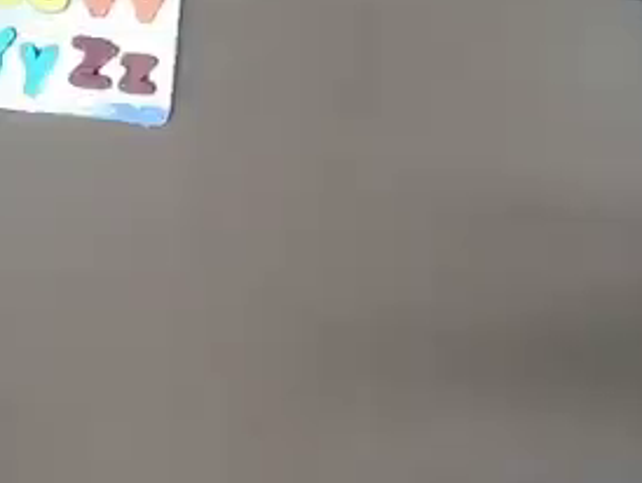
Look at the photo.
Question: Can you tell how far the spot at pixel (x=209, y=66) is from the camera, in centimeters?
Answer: Depth: 59.4 cm.

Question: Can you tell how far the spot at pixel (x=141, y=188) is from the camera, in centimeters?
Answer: Depth: 60.3 cm.

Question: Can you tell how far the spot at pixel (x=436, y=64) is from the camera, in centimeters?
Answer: Depth: 60.3 cm.

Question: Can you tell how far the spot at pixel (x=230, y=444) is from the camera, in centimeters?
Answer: Depth: 63.2 cm.

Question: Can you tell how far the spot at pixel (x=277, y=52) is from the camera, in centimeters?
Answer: Depth: 59.6 cm.

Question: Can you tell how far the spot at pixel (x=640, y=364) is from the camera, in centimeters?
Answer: Depth: 64.1 cm.

